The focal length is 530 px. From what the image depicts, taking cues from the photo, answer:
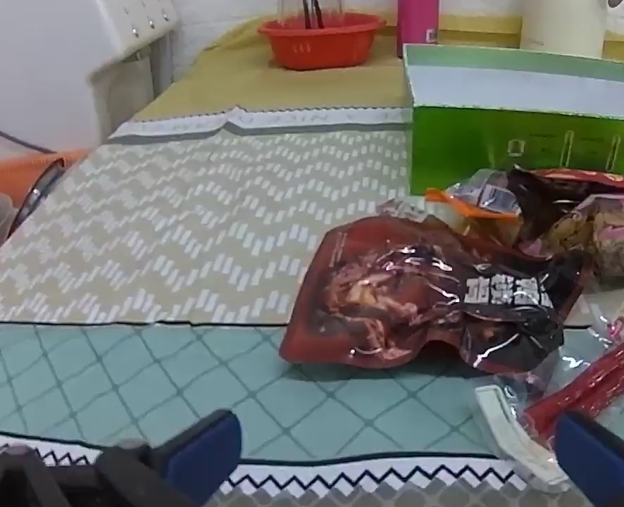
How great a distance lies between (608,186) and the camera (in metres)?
0.260

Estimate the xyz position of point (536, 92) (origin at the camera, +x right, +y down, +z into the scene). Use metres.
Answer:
(0.233, -0.177, 0.507)

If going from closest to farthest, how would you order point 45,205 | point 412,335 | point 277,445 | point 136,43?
point 277,445 → point 412,335 → point 45,205 → point 136,43

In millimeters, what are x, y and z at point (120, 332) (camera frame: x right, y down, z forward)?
(-108, 42, 277)

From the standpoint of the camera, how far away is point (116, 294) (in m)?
0.307

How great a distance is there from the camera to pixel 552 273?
0.247m

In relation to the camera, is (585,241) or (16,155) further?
(16,155)

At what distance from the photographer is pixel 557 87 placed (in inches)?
19.72

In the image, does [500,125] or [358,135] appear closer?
[500,125]

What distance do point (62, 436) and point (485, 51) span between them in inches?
19.70

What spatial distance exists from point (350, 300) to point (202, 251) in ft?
0.408

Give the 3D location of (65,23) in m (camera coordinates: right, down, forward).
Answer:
(-0.354, -0.317, 0.623)

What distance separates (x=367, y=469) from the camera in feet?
0.631

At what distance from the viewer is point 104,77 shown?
2.292ft

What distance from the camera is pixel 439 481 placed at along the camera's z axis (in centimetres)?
18.2

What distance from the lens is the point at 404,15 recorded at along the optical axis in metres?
0.721

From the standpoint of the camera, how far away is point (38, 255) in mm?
358

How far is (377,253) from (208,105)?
15.73 inches

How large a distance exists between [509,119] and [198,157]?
273 mm

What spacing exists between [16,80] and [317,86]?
0.466 meters

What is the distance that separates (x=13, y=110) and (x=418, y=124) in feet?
2.186

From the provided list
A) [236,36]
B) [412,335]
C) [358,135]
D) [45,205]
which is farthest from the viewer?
[236,36]

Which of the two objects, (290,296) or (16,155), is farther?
(16,155)
